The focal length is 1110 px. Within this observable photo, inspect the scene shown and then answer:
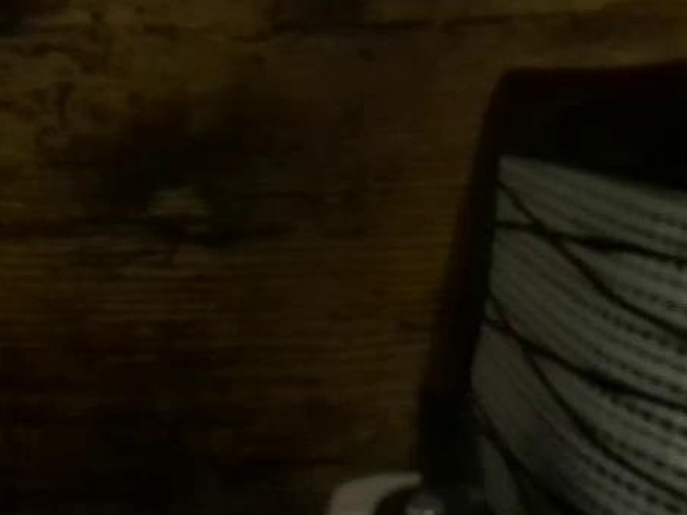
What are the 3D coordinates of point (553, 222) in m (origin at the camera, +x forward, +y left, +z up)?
(0.170, -0.033, 0.005)

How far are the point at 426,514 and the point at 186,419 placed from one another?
0.456 ft

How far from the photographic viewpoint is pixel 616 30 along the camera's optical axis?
232 mm

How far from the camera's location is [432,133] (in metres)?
0.24

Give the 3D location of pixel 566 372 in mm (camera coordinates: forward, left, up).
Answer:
(159, -33, -17)

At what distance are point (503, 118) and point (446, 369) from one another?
0.190 ft

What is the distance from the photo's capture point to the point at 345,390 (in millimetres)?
248

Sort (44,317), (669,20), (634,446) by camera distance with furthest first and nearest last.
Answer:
(44,317)
(669,20)
(634,446)

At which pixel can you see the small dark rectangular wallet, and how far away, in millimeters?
(656, 373), 142 millimeters

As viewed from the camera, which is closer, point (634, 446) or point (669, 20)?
point (634, 446)

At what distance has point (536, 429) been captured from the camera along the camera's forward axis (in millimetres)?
166

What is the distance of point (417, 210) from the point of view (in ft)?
0.79

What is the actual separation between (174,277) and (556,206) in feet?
0.35

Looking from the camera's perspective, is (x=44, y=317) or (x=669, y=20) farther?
(x=44, y=317)

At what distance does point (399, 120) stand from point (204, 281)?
0.182 feet

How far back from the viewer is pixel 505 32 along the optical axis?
0.770 feet

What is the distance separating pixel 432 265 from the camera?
0.24m

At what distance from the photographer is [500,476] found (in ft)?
0.58
